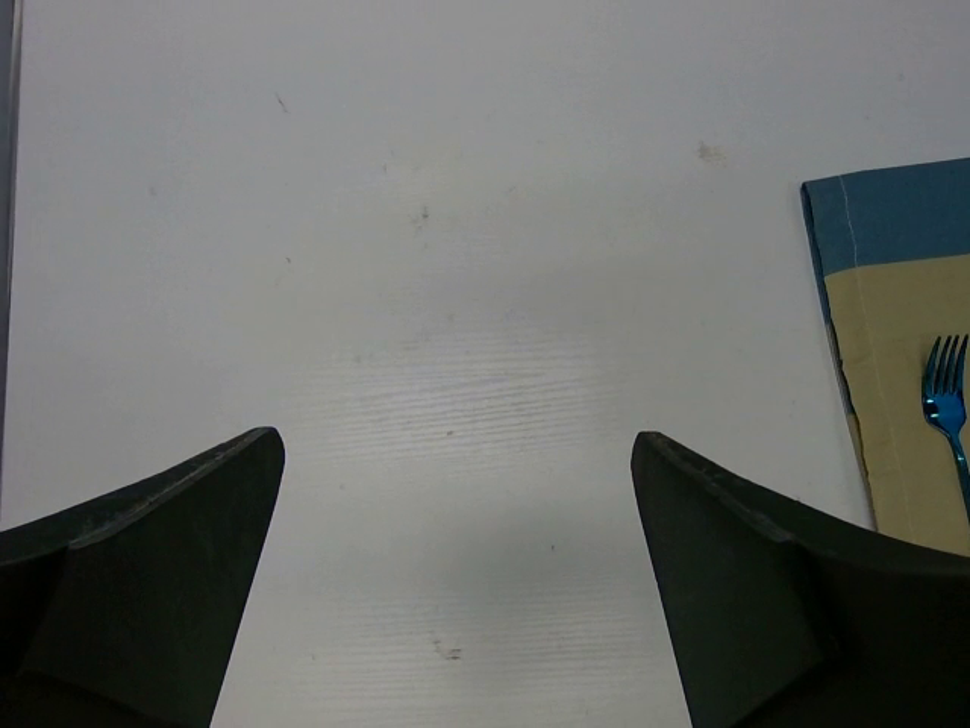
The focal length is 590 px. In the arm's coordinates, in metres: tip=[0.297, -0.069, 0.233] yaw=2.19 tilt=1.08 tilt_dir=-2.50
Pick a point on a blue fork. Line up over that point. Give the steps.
Blue fork: pixel (944, 410)
Spot straight below the gripper: (481, 473)
Error right in the picture ≈ 0.277 m
Error up in the picture ≈ 0.039 m
Picture right, in the arm's axes = (cos(yaw), sin(yaw)) = (cos(2.19), sin(2.19)) = (-0.580, 0.814)
Picture up, in the arm's axes = (-sin(yaw), cos(yaw)) = (-0.814, -0.580)
Move = error right × picture right + error up × picture up = 0.277 × (-0.580, 0.814) + 0.039 × (-0.814, -0.580) = (-0.192, 0.203) m
New position = tip + move = (0.297, -0.069) + (-0.192, 0.203) = (0.105, 0.134) m
Distance to move = √((-0.192)² + 0.203²) = 0.279 m
Lined up before the move (within 0.02 m)? 0.279 ≥ 0.02, so no
